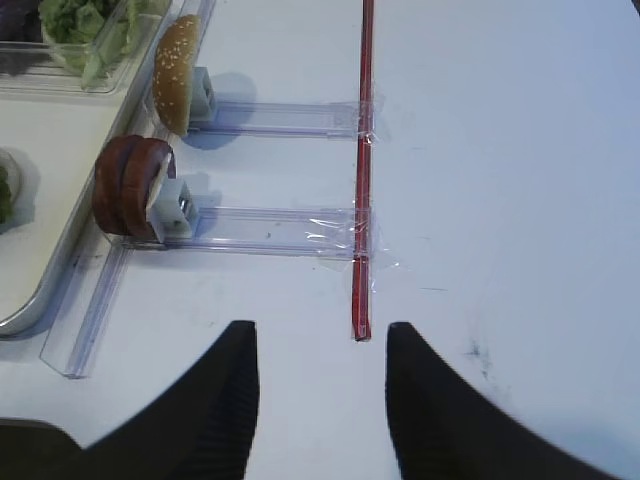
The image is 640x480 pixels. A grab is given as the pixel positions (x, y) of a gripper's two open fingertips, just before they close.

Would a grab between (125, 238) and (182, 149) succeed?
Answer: Yes

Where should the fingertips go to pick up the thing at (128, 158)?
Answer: [[75, 219], [196, 170]]

